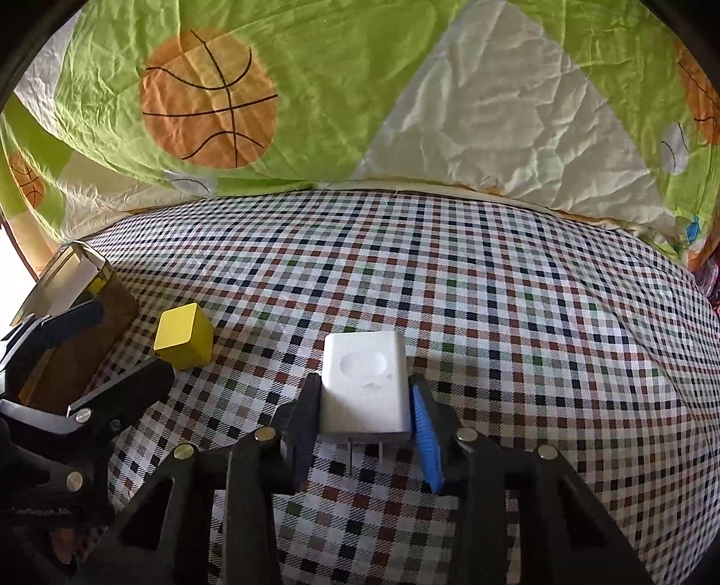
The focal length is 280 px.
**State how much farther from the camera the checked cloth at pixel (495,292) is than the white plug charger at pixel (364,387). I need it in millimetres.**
60 mm

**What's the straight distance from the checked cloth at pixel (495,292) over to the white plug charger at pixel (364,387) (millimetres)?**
111 mm

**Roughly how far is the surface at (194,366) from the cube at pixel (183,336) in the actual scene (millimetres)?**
24 mm

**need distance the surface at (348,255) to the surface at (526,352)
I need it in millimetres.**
132 mm

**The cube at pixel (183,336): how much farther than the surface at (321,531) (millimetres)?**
45 mm

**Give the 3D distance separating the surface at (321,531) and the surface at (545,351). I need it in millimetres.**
149 mm

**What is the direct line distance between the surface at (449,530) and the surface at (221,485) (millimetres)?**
90 mm

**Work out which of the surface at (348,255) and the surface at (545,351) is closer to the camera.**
the surface at (545,351)

